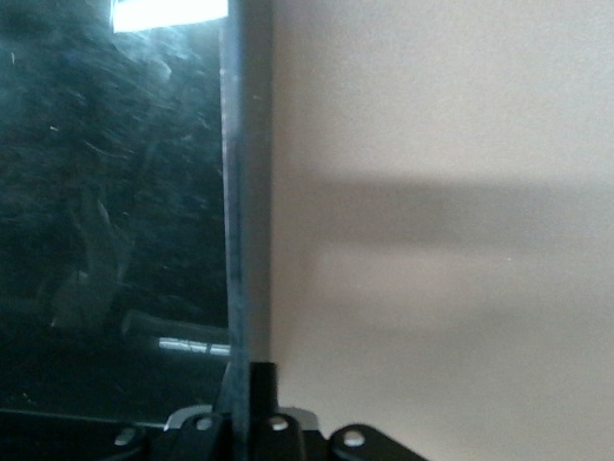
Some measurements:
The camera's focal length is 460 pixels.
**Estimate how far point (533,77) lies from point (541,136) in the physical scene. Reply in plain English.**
The estimated distance from point (533,77) to point (541,136) is 2.5 centimetres.

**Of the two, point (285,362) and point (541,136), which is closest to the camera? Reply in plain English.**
In this photo, of point (285,362) and point (541,136), the one closer to the camera is point (541,136).

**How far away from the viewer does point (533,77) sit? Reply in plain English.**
The camera is separated from point (533,77) by 18.9 centimetres.

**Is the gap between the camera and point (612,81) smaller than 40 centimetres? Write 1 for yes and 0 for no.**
1

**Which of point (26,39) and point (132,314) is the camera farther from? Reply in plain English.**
Of point (26,39) and point (132,314), the one with the larger depth is point (132,314).

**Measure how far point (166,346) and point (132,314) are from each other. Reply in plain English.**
The segment joining point (166,346) and point (132,314) has a length of 2.3 centimetres.

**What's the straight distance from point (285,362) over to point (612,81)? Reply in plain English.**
Measured point to point, point (285,362) and point (612,81) are 18.7 centimetres apart.

